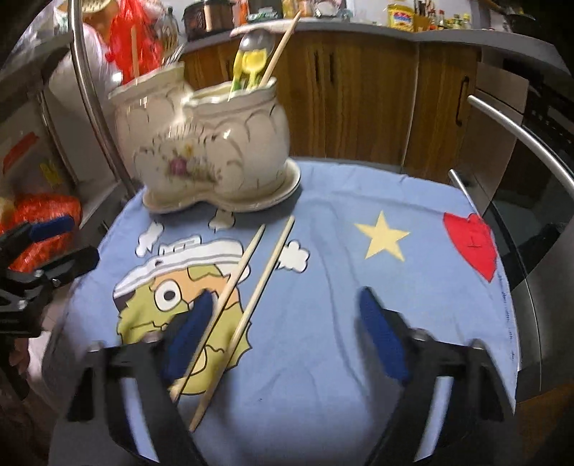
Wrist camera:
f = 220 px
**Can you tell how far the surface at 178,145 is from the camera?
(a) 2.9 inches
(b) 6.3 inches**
b

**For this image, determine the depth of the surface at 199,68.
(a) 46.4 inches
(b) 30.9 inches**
b

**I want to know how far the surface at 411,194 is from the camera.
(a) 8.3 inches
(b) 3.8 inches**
a

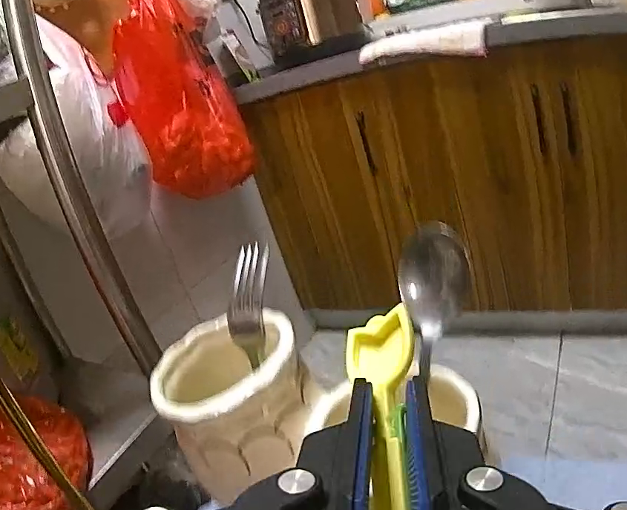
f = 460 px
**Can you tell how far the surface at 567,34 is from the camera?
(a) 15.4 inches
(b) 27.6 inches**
b

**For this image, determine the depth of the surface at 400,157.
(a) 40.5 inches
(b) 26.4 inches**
a

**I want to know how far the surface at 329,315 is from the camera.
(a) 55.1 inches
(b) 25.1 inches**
a

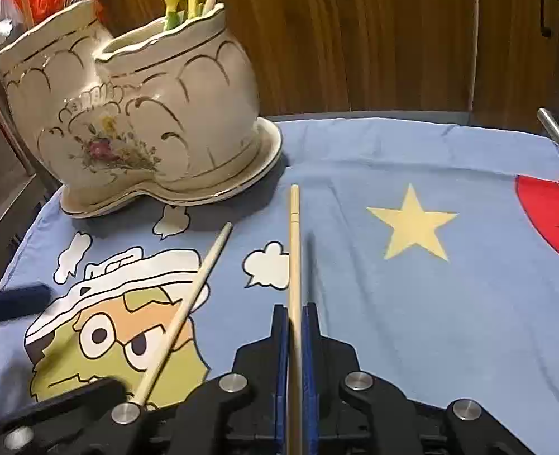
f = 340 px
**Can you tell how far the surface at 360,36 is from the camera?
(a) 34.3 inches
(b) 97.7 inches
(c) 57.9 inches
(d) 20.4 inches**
a

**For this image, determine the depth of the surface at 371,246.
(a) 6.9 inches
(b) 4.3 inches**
a

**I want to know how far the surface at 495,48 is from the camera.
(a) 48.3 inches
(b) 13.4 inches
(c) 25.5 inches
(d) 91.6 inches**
c

